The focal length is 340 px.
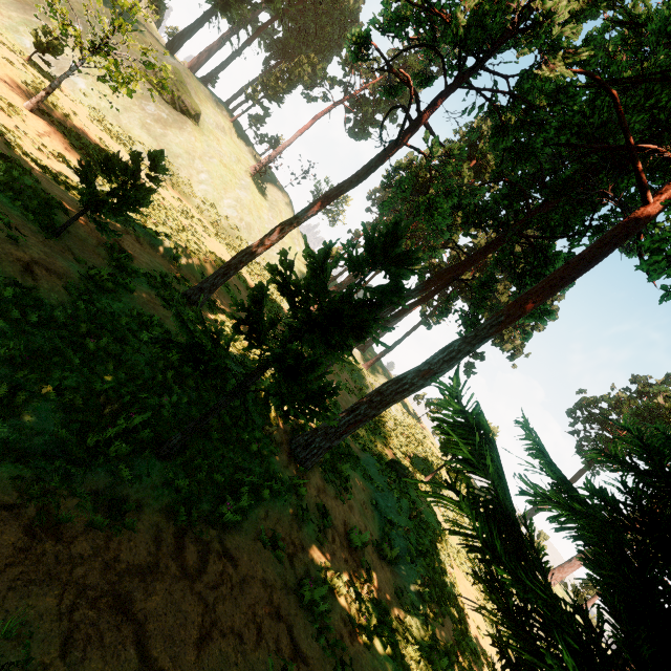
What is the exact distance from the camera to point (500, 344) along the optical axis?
35969mm

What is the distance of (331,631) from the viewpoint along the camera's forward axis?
7.02m

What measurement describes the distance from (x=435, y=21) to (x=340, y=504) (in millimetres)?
17070

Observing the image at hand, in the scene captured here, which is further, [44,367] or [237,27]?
[237,27]

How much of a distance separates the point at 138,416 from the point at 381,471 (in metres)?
13.5

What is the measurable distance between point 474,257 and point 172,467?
16.0m

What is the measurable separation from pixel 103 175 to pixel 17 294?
50.3 feet

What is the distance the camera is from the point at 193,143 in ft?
122

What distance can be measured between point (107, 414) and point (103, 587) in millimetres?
2826

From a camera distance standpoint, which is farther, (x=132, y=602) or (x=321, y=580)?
(x=321, y=580)

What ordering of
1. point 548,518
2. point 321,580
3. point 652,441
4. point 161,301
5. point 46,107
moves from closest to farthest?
point 652,441, point 548,518, point 321,580, point 161,301, point 46,107

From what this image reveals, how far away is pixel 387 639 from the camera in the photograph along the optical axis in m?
8.34

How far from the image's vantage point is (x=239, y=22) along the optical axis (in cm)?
6253

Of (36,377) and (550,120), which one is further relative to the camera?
(550,120)

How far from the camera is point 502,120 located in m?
13.5

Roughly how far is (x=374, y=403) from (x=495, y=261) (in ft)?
40.7

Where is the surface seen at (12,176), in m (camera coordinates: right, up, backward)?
(-8.41, 4.13, -8.72)

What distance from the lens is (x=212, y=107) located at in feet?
157

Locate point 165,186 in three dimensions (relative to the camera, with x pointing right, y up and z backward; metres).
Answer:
(-14.70, 12.89, -28.95)

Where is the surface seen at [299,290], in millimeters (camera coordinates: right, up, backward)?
(-719, 886, -6672)

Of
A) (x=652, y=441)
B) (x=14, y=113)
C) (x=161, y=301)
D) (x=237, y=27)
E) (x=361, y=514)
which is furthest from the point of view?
(x=237, y=27)

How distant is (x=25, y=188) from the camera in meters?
9.35

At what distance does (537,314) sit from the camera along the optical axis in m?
16.6
